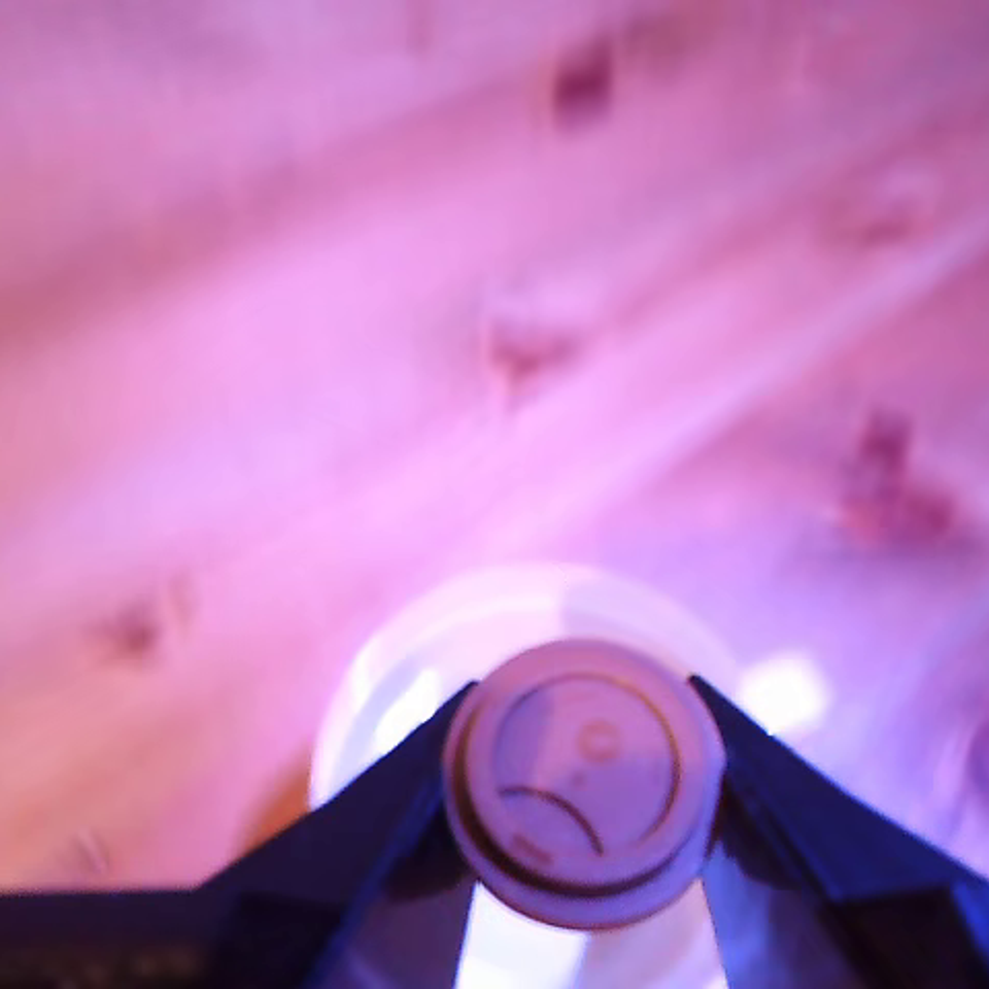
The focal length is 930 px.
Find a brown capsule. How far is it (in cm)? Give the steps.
Pixel: (584, 779)
Edge pixels: (544, 922), (613, 644)
Apparent span = √((613 − 544)² + (922 − 644)²) = 286 px
Actual span ≈ 3.0 cm
Depth = focal length × actual span / apparent span = 930 × 3.0 / 286 = 9.8 cm
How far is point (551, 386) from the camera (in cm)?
30.6
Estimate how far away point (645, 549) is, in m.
0.28
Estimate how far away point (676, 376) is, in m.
0.32
